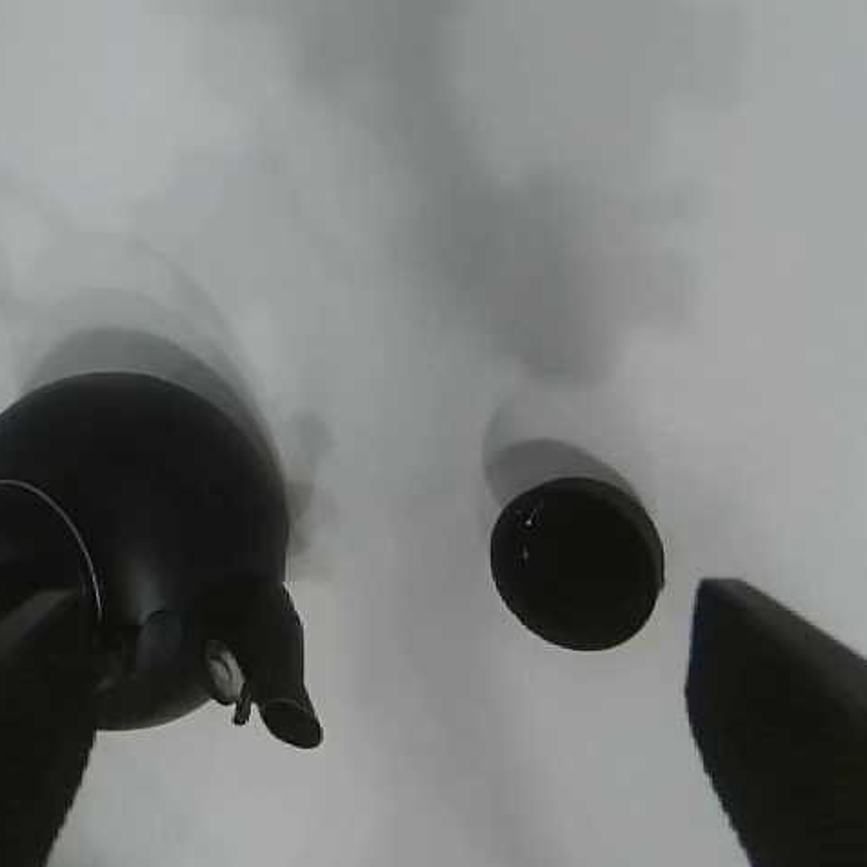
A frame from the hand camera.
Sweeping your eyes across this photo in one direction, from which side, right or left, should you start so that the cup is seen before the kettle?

right

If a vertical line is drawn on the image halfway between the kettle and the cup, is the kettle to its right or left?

left

